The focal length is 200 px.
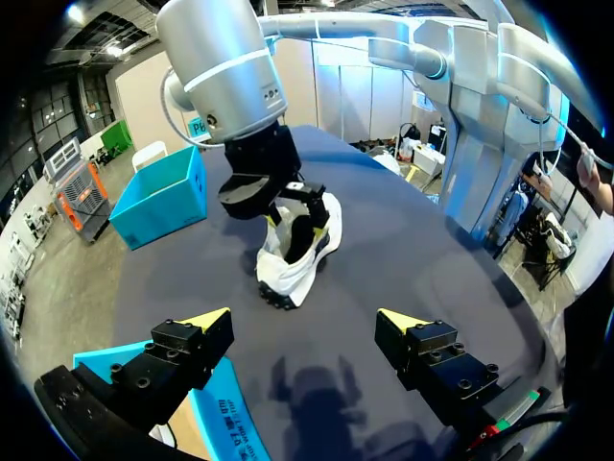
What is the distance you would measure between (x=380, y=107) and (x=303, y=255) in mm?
2830

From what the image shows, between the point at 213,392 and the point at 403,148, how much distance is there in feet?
9.35

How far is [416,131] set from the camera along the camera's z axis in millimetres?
2228

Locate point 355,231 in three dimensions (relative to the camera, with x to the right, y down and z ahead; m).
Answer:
(0.118, -0.008, 0.468)

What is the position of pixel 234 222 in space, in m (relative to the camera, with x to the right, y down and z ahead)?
(-0.193, -0.035, 0.529)

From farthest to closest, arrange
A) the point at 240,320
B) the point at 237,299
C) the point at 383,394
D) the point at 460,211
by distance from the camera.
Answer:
1. the point at 460,211
2. the point at 237,299
3. the point at 240,320
4. the point at 383,394

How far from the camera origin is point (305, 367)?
273 mm

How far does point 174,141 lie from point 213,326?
2686 mm

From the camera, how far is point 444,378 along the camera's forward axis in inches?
1.56

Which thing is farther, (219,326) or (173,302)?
(173,302)

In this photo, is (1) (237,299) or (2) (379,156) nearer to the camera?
(1) (237,299)

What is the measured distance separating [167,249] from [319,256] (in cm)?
42.7

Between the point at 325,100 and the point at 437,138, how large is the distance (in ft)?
4.94

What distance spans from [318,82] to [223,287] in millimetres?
2338

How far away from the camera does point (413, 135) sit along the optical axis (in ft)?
7.47

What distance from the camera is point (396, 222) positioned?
0.48 meters

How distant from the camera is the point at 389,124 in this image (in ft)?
8.23

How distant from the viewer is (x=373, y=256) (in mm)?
413

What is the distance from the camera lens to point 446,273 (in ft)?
1.18

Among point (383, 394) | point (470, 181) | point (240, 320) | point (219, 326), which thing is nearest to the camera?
point (219, 326)

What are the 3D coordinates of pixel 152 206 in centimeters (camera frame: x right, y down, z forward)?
(-42.3, -7.8, 44.0)

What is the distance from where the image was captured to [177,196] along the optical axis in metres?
0.46

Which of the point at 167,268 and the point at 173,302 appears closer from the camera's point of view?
the point at 173,302
